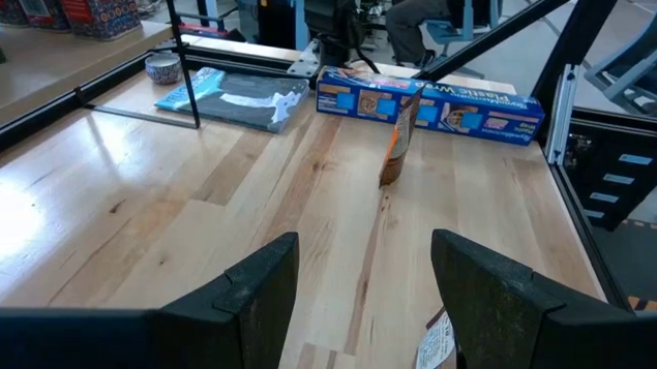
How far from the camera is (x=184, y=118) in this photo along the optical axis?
527 mm

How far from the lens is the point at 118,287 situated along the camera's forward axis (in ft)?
0.99

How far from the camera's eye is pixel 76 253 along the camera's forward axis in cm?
32.6

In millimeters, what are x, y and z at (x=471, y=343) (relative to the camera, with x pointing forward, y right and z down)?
(81, 35, 39)

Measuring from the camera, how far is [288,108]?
551 millimetres

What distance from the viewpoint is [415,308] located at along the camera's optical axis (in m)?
0.30

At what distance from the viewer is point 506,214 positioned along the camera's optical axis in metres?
0.41

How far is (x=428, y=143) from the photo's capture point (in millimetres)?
517

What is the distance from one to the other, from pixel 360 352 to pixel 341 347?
16mm

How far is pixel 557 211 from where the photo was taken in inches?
16.41

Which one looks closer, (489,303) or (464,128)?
(489,303)

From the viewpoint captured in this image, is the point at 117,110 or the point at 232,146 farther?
the point at 117,110

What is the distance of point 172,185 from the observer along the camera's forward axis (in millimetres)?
410

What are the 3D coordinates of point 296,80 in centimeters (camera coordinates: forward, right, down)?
(61.5, -5.9, -19.1)

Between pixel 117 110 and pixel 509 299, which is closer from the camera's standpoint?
pixel 509 299

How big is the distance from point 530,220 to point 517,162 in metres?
0.12

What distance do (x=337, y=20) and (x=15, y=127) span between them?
0.48 m

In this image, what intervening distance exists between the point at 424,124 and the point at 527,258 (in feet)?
0.86

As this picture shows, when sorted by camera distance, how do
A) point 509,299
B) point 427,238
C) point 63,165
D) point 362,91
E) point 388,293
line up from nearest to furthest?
point 509,299 → point 388,293 → point 427,238 → point 63,165 → point 362,91

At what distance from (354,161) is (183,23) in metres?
2.29

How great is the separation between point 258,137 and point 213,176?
10.1 cm

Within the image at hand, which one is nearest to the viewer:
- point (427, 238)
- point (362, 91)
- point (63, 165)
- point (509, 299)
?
point (509, 299)

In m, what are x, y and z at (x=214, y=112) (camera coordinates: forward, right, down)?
(0.536, -0.182, -0.116)
